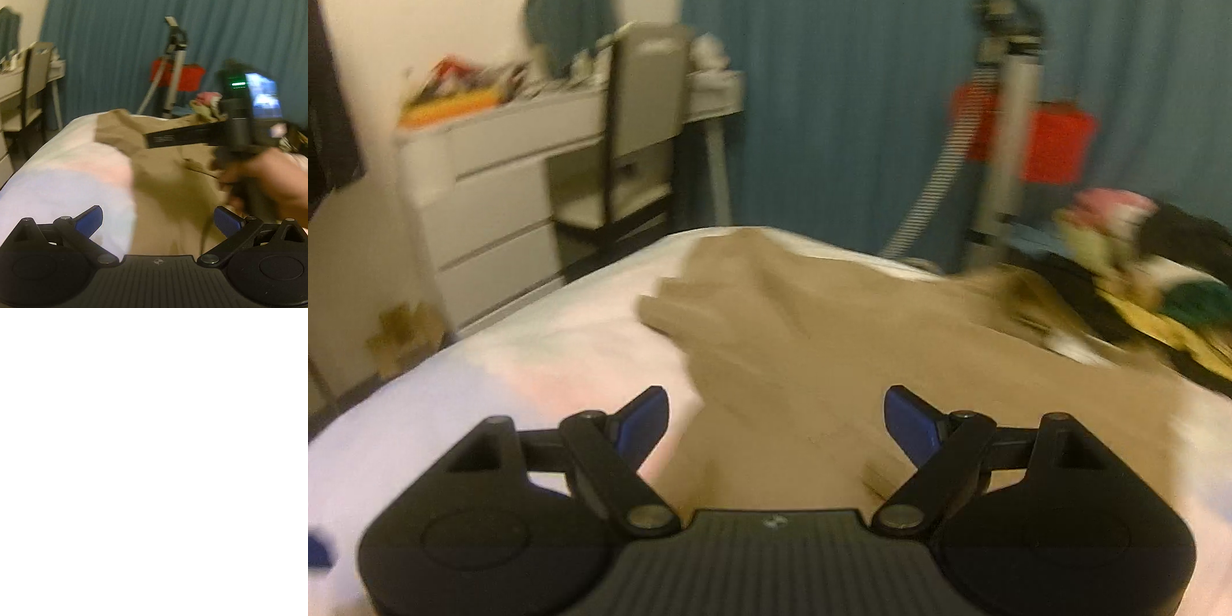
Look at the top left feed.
the tan dress near (171,179) distance from viewpoint:
37.3 centimeters
the bed near (61,179) distance from viewpoint:
31.2 centimeters
point (111,216) distance from viewpoint:
27.2 centimeters
point (201,222) distance from viewpoint:
29.4 centimeters
point (265,176) distance from viewpoint:
15.7 centimeters
